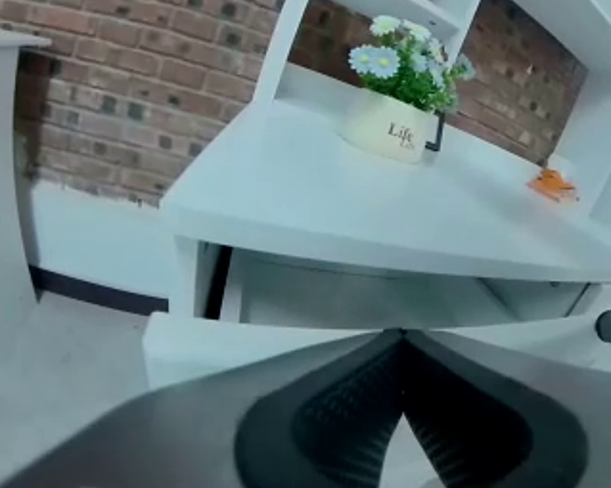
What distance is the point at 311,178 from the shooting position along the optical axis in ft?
0.664

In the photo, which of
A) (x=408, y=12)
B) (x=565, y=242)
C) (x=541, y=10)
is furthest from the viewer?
(x=541, y=10)

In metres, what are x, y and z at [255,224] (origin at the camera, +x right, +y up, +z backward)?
(-0.022, 0.008, -0.134)

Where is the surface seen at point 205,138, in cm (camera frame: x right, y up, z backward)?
(-26.9, 26.2, -74.3)

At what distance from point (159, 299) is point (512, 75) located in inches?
53.21

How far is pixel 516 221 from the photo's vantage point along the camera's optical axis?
0.906 feet

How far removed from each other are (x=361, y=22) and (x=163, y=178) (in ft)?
2.188

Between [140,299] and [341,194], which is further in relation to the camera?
[140,299]

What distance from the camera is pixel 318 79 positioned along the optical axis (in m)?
0.607

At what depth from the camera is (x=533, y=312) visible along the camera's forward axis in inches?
11.69

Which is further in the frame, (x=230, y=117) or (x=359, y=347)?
(x=230, y=117)

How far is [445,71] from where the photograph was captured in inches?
11.66

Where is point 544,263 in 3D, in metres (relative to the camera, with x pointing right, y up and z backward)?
(0.189, -0.024, -0.182)

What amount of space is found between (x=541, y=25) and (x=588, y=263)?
0.944 meters

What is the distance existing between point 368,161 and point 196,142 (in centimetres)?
59.5

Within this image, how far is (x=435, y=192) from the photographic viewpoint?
275 mm

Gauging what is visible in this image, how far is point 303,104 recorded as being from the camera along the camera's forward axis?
51.2 centimetres

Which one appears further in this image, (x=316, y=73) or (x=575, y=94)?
(x=575, y=94)

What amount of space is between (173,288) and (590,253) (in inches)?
17.36

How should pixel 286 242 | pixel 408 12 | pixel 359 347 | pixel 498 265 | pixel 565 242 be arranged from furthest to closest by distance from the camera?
pixel 408 12 → pixel 565 242 → pixel 498 265 → pixel 286 242 → pixel 359 347

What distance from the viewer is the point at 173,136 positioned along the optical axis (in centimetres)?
73.4

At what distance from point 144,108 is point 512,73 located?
109.9 cm

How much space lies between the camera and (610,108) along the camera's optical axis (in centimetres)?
51.3
